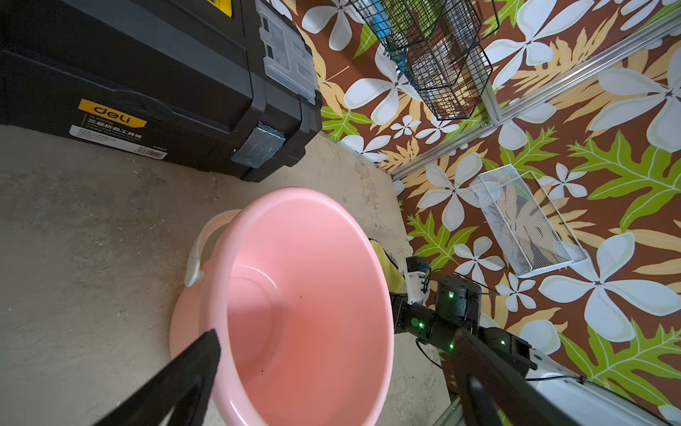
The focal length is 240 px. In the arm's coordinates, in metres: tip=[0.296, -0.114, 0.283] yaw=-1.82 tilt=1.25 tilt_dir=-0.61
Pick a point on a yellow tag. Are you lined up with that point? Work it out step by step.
Yellow tag: at (111, 112)
Going straight down, the gripper lands at: (230, 361)
Gap right in the picture ≈ -0.133 m
Gap up in the picture ≈ 0.201 m
Picture right, in the arm's axes = (cos(yaw), sin(yaw)) = (cos(-1.82), sin(-1.82)) = (-0.247, -0.969)
Picture up, in the arm's axes = (-sin(yaw), cos(yaw)) = (0.969, -0.247)
Move = gap right × picture right + gap up × picture up = -0.133 × (-0.247, -0.969) + 0.201 × (0.969, -0.247) = (0.228, 0.079) m
Target = tip + move = (0.296, -0.114) + (0.228, 0.079) = (0.524, -0.035) m
Distance to move = √(0.228² + 0.079²) = 0.241 m
Lined up (within 0.02 m)? 0.241 ≥ 0.02, so no
